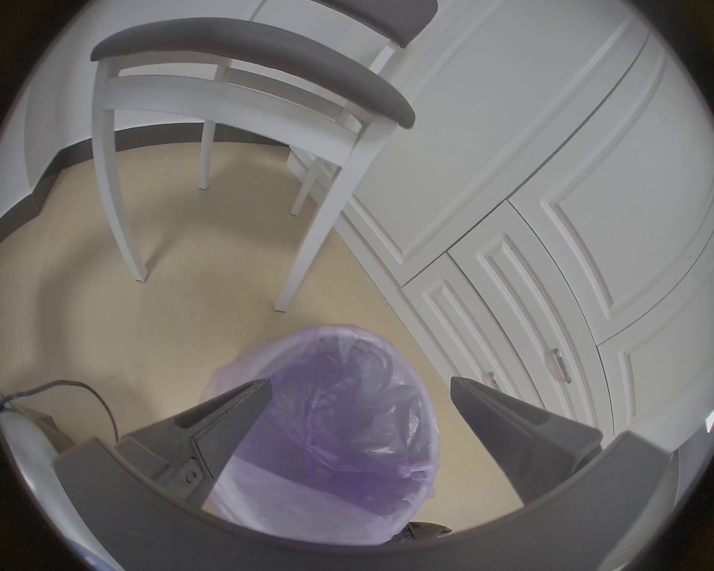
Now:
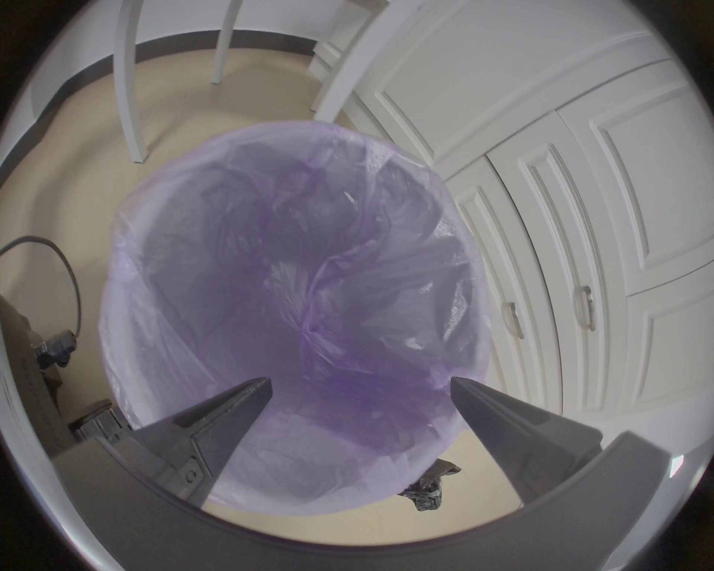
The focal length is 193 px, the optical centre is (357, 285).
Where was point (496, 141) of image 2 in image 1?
[455, 238]
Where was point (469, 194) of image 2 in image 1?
[437, 287]
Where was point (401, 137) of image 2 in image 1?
[373, 238]
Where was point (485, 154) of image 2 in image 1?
[447, 251]
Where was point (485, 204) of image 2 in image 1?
[452, 294]
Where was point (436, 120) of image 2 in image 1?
[401, 222]
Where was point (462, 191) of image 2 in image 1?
[430, 284]
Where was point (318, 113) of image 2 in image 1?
[296, 261]
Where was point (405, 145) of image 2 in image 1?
[376, 245]
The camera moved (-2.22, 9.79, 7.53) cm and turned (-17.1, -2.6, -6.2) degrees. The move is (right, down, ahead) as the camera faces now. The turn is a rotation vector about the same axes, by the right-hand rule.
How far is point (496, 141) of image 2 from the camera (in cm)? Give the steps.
Same point in image 1: (455, 238)
Lens distortion: too large to triangulate
Estimated depth ≈ 28.8 cm
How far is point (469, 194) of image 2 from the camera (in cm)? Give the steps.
Same point in image 1: (437, 287)
Lens distortion: too large to triangulate
Estimated depth ≈ 39.0 cm
